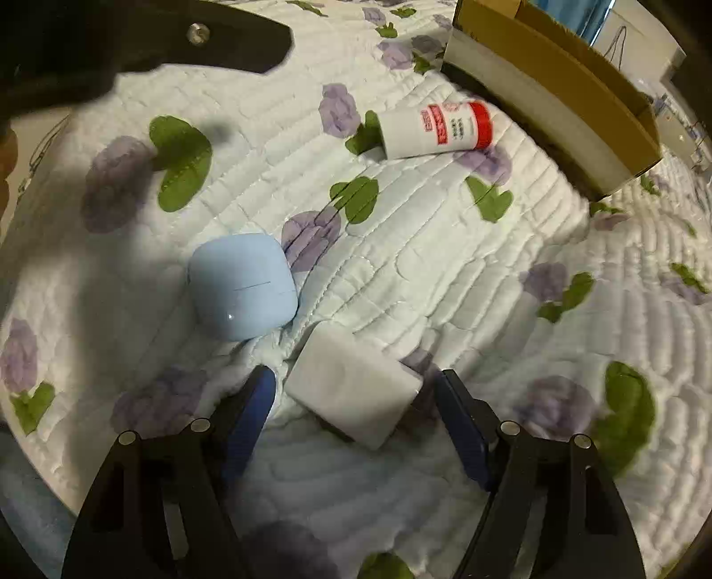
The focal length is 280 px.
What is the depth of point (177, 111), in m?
0.08
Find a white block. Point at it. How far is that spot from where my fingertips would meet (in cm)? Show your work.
Where the fingertips would meet: pixel (358, 375), depth ≈ 12.9 cm
White block: pixel (352, 385), depth ≈ 11.1 cm
Forward = object depth - fingertip depth = 11.1 - 12.9 = -1.8 cm
Right of the fingertips ≈ -0.3 cm
Down from the fingertips ≈ -0.1 cm
Straight-line distance = sqrt(forward^2 + right^2 + down^2) = sqrt((-1.8)^2 + (-0.3)^2 + (-0.1)^2) = 1.8 cm
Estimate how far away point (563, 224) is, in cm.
17.2
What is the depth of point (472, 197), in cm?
14.6
